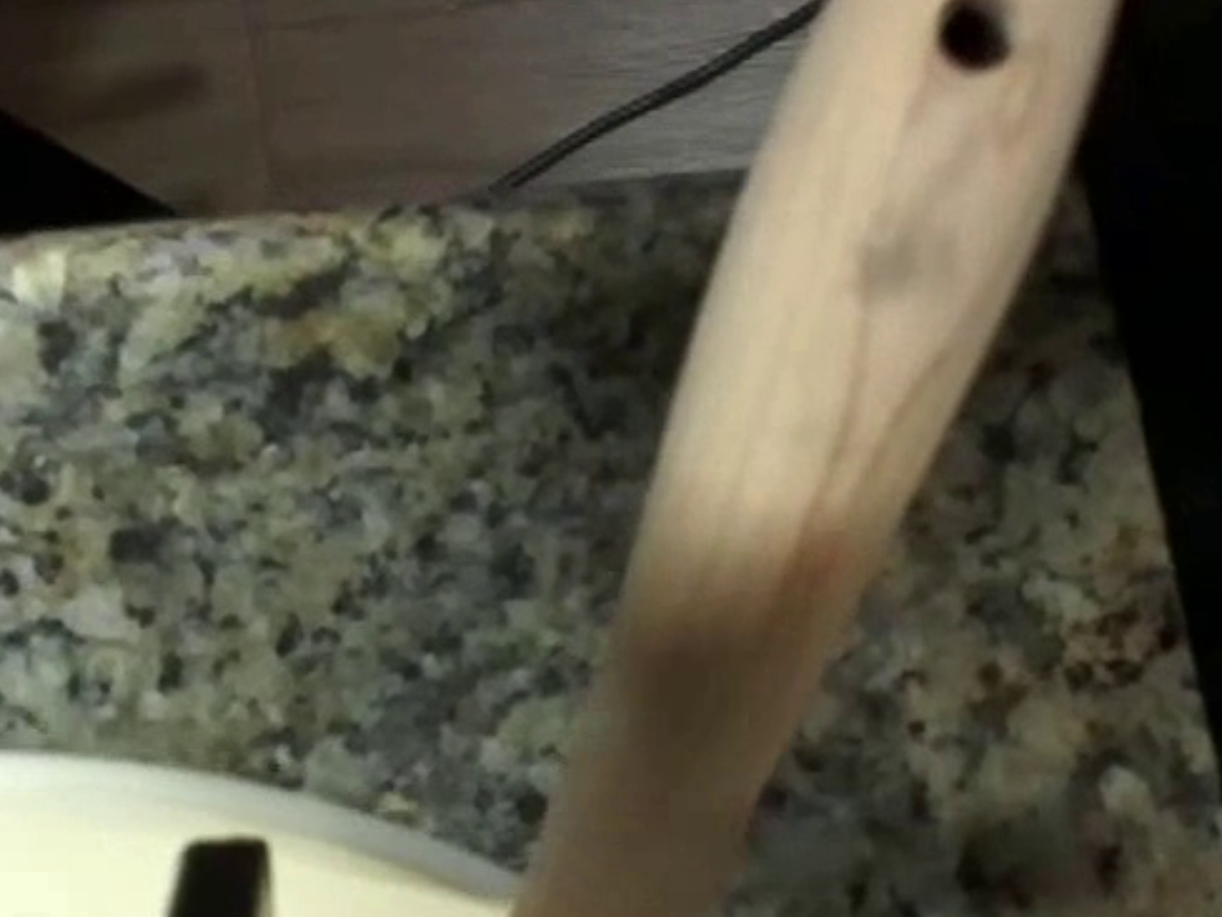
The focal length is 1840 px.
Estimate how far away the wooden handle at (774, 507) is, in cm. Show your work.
Actual size ≈ 1.9 cm
Edges: (659, 460), (883, 553)
Size in the image = √((883 − 659)² + (553 − 460)²) = 243 px
Depth = focal length × actual size / size in the image = 1840 × 1.9 / 243 = 14.4 cm
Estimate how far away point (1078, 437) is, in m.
0.319
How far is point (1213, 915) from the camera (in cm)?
31.0
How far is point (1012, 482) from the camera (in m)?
0.316
